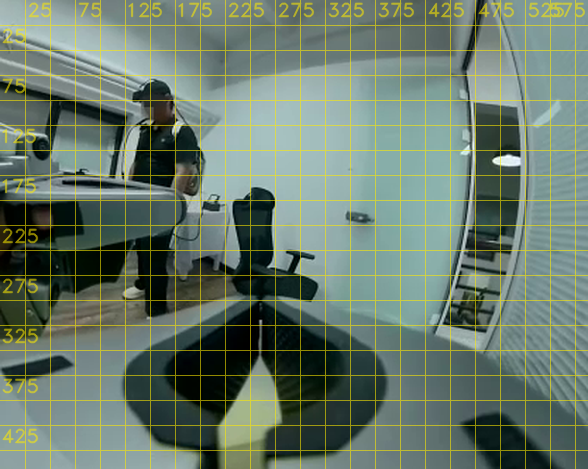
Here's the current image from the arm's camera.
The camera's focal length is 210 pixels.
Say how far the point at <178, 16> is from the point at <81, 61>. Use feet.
approximately 5.2 feet

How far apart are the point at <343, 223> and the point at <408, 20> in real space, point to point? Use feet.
approximately 6.8 feet

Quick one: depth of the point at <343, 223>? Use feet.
approximately 5.9 feet

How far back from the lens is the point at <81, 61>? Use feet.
approximately 2.8 feet

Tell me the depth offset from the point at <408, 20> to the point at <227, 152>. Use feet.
approximately 3.5 feet

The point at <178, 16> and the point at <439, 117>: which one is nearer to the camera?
the point at <439, 117>

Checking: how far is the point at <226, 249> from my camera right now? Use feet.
approximately 8.5 feet

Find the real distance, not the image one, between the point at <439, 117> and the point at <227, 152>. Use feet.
approximately 7.3 feet

